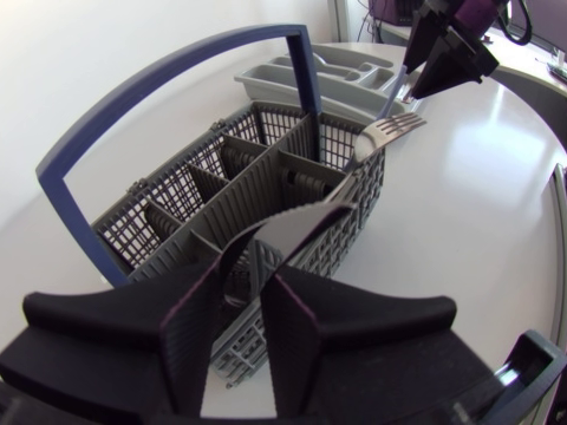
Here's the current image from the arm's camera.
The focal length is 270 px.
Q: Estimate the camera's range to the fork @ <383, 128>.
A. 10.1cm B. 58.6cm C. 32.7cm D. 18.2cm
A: D.
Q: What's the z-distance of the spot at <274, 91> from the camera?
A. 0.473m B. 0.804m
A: A.
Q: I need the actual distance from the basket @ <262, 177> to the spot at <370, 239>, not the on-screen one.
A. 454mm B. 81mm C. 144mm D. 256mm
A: C.
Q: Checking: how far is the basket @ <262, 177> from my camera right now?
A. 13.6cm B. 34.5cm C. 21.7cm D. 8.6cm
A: C.
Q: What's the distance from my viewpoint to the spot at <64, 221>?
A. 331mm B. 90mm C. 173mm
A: B.
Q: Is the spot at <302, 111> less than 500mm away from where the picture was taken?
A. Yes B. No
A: A.
